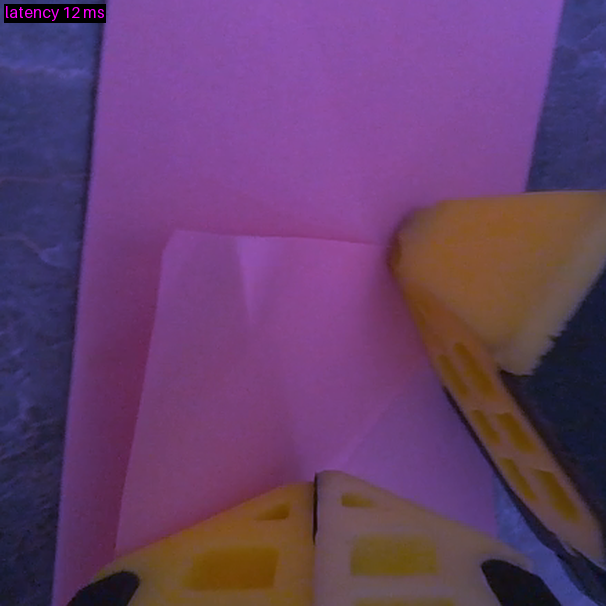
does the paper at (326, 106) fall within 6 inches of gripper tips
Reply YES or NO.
YES
